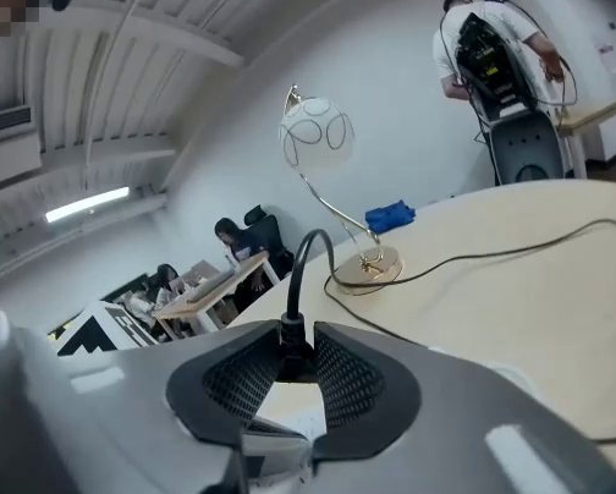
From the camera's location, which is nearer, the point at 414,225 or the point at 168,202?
the point at 414,225

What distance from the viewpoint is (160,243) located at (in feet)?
9.374

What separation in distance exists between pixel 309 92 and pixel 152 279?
2416 millimetres

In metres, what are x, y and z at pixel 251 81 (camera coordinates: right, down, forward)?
(-0.539, -1.596, 1.351)

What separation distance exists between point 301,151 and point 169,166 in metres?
3.067

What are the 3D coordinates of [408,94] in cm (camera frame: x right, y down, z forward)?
(77.5, -113.6, 104.3)

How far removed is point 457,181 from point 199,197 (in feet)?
9.482

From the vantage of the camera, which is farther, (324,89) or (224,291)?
(324,89)

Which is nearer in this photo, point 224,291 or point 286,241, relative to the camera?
point 224,291

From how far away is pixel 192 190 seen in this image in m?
2.236

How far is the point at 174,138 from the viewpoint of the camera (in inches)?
76.59

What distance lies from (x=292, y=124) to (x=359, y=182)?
56.06 inches

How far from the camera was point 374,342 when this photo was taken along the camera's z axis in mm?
80

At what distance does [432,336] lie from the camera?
18.5cm

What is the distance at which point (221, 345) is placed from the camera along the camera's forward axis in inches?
2.91

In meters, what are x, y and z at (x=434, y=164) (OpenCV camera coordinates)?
(1.007, -0.640, 1.222)

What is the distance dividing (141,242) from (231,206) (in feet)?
6.884

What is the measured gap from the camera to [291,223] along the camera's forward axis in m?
1.918

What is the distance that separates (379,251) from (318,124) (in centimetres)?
27.9

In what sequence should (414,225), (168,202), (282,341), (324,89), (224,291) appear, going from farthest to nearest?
(168,202) → (324,89) → (224,291) → (414,225) → (282,341)

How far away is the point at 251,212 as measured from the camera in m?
1.959

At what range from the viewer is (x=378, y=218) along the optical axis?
55.9cm

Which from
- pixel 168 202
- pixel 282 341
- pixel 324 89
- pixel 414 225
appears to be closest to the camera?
pixel 282 341
